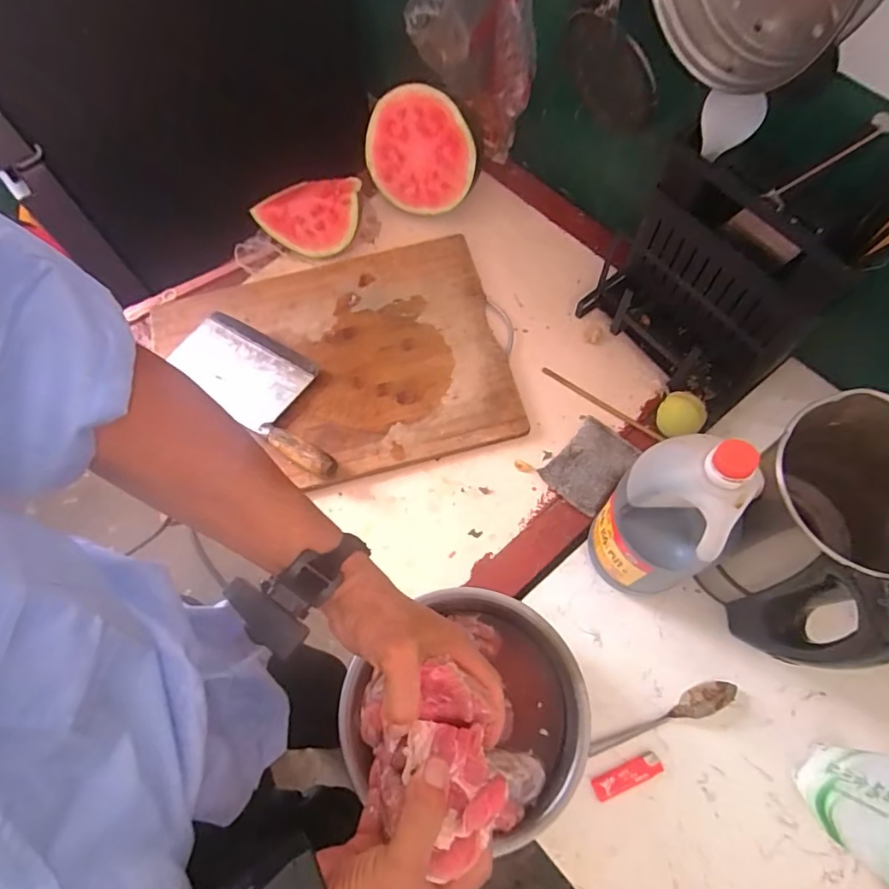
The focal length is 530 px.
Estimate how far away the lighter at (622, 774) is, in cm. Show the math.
Endpoints: (593, 792), (659, 759)
Actual size: about 8.0 cm
Size in the image = sqrt((659 - 593)^2 + (792 - 759)^2) = 74 px
Distance from the camera = focal length * actual size / size in the image = 530 * 8.0 / 74 = 57.3 cm
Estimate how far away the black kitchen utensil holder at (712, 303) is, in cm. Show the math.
Endpoints: (665, 163), (836, 298)
Actual size: about 27.2 cm
Size in the image = sqrt((836 - 665)^2 + (298 - 163)^2) = 218 px
Distance from the camera = focal length * actual size / size in the image = 530 * 27.2 / 218 = 66.1 cm
